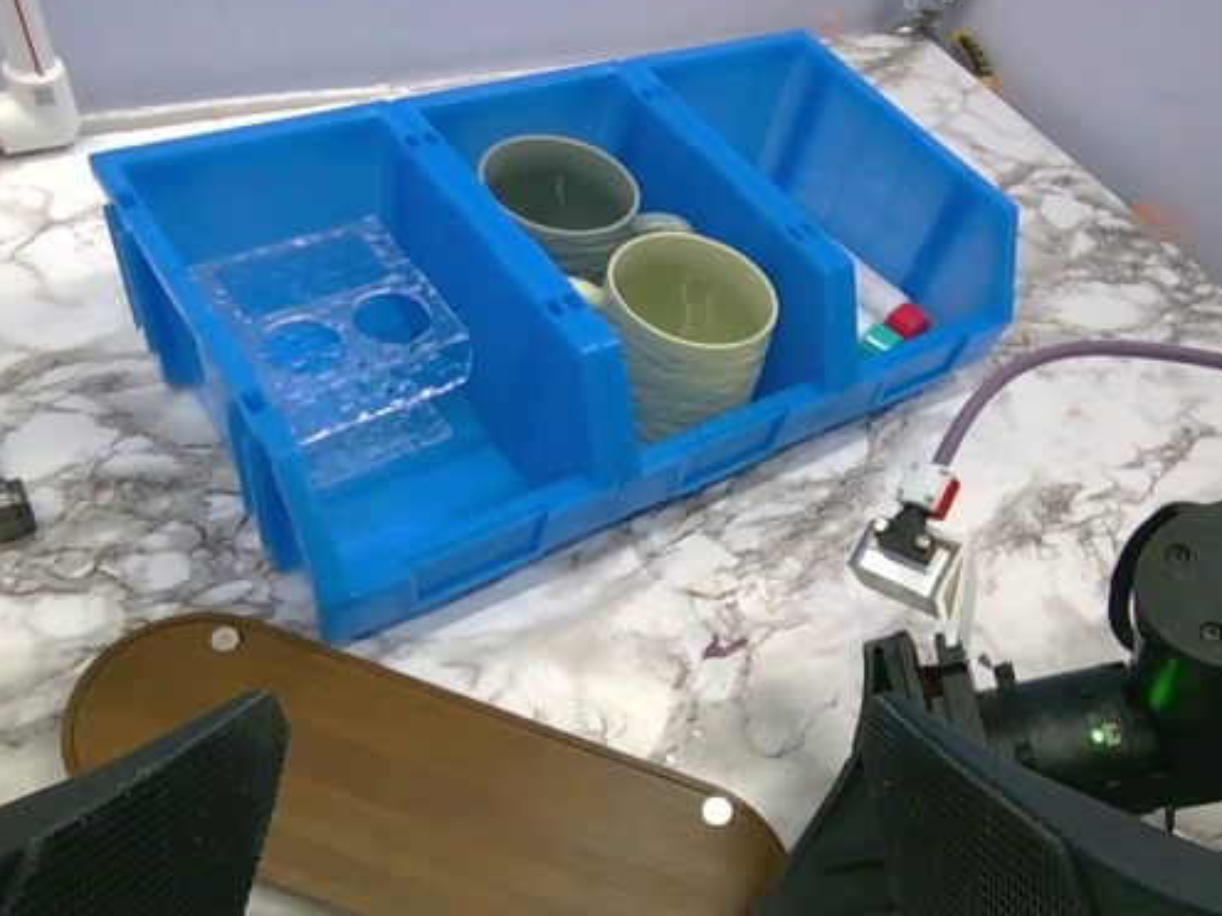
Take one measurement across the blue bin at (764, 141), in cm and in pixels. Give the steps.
Actual span: about 25.2 cm
Edge pixels: (494, 83), (677, 494)
Span in the image = sqrt((677 - 494)^2 + (494 - 83)^2) = 450 px
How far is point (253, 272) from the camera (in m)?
0.46
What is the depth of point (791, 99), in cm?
65.8
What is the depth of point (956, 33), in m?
0.93
